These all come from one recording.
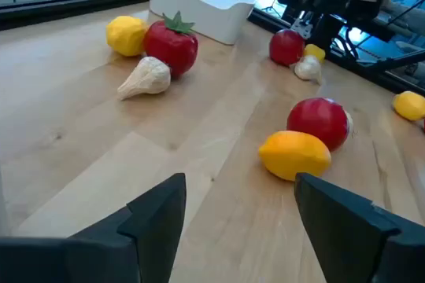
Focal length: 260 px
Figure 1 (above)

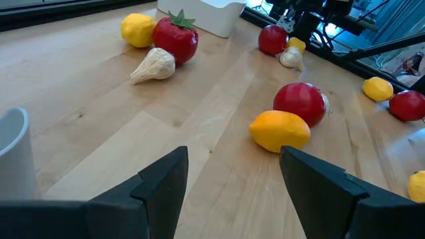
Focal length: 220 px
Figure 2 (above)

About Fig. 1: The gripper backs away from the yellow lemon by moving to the left.
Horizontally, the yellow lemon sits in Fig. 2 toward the right.
